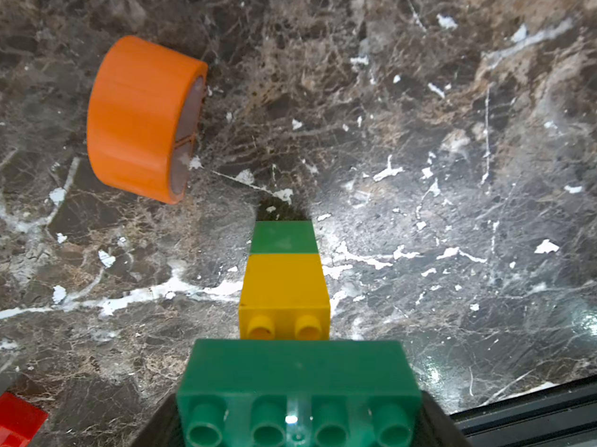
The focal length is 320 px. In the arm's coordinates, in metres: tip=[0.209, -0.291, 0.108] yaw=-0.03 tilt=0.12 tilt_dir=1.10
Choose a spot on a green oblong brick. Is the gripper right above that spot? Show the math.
Green oblong brick: at (278, 235)
Going straight down, the gripper lands at: (295, 411)
Error right in the image ~ -0.005 m
Error up in the image ~ 0.024 m
Image right, in the arm's axes = (cos(yaw), sin(yaw)) = (cos(-0.03), sin(-0.03)) = (1.000, -0.030)
Image up, in the arm's axes = (-sin(yaw), cos(yaw)) = (0.030, 1.000)
Move = error right * image right + error up * image up = -0.005 * (1.000, -0.030) + 0.024 * (0.030, 1.000) = (-0.004, 0.024) m
Target = tip + move = (0.209, -0.291) + (-0.004, 0.024) = (0.205, -0.267) m
Distance to move = sqrt((-0.004)**2 + 0.024**2) = 0.024 m
Lined up (within 0.02 m)? 0.024 >= 0.02, so no
